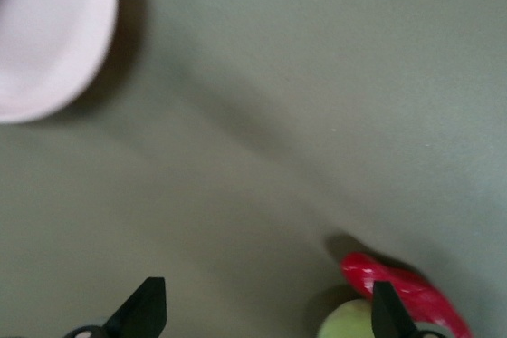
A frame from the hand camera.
If the left and right halves of the photo were swapped, would the part of the pink plate at 44,36 end up in the left half?
Answer: No
Would the part of the pink plate at 44,36 be in the half of this photo touching the neighbouring image if the neighbour went on the left?
Answer: Yes
